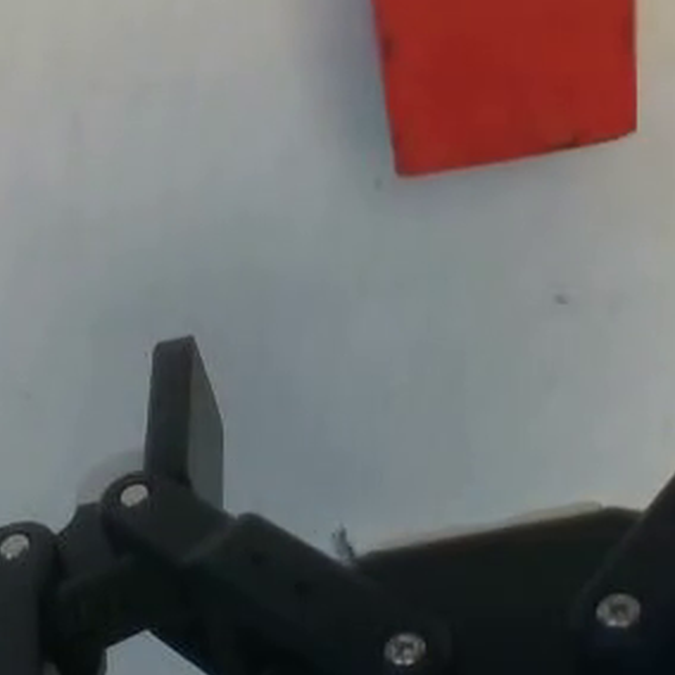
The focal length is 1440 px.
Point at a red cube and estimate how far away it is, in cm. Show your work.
Pixel: (505, 15)
Endpoints: (380, 47), (634, 42)
Size in the image = √((634 - 380)² + (47 - 42)²) = 254 px
True size ≈ 4.9 cm
Depth = focal length · true size / size in the image = 1440 · 4.9 / 254 = 27.8 cm
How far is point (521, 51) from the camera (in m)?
0.283
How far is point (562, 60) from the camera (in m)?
0.285
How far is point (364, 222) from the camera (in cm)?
36.8
